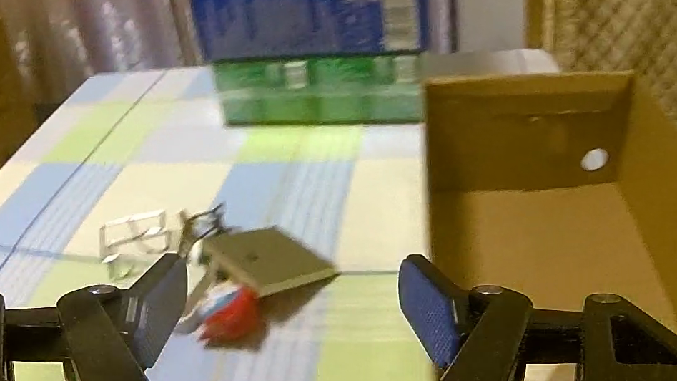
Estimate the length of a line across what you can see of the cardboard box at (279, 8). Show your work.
Actual size: about 27.5 cm
Endpoints: (192, 12), (425, 2)
Apparent size = sqrt((425 - 192)^2 + (12 - 2)^2) = 233 px
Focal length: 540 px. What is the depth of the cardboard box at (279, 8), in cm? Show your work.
Depth = focal length * actual size / apparent size = 540 * 27.5 / 233 = 63.7 cm
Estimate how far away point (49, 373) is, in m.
0.370
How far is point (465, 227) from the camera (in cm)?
48.2
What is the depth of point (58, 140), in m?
0.754
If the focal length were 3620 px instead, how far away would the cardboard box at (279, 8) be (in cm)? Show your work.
Depth = focal length * actual size / apparent size = 3620 * 27.5 / 233 = 427.3 cm
